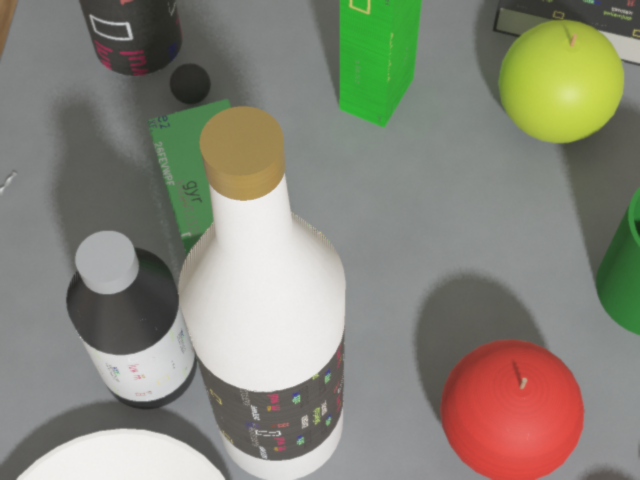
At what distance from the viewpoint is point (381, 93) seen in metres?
0.702

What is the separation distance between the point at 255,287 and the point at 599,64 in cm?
34.8

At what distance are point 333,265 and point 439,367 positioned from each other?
0.211 meters

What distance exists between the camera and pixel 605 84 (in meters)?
0.671

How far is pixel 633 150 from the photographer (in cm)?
72.4

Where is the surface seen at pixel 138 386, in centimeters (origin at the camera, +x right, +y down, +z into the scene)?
(-10.6, 8.6, 60.2)

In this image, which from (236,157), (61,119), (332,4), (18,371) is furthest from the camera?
(332,4)

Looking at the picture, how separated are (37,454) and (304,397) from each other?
0.689 feet

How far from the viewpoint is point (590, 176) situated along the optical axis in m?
0.714

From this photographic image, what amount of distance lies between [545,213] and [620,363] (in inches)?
4.52

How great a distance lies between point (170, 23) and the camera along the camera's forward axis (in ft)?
2.407

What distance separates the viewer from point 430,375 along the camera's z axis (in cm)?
64.4

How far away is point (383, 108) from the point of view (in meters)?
0.716

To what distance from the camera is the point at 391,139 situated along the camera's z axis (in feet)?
2.399

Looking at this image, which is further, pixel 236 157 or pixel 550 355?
pixel 550 355

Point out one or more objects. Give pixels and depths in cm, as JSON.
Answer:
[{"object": "ball", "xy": [190, 83], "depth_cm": 72.5}]

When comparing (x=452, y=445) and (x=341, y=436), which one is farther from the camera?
(x=341, y=436)

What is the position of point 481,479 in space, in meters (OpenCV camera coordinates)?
(0.096, 0.142, 0.612)
